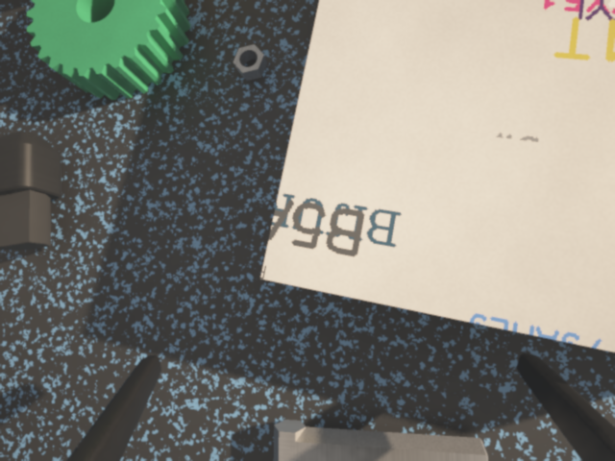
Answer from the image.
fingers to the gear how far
The distance separating the gear from the fingertips is 13 cm.
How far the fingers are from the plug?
From the fingertips, the distance to the plug comes to 12 cm.
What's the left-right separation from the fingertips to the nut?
Relative to the jaws, the side-to-side position of the nut is 3 cm left.
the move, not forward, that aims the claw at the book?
Lining up the fingers on the book means moving them 2 cm right and 5 cm up.
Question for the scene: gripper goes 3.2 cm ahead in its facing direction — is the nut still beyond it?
yes
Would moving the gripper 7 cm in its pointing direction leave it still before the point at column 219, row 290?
no
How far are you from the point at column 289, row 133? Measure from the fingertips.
Measured from the fingertips, the point at column 289, row 133 is 8 cm away.
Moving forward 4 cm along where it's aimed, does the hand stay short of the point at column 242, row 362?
no
